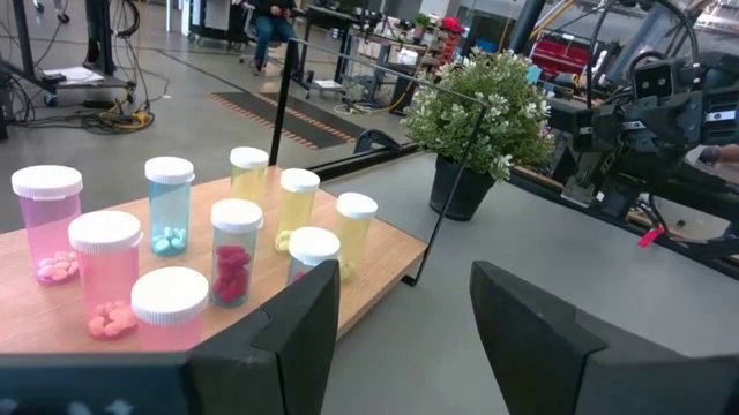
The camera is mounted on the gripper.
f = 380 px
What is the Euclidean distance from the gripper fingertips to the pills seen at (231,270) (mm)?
141 millimetres
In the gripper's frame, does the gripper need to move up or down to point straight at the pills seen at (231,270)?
down
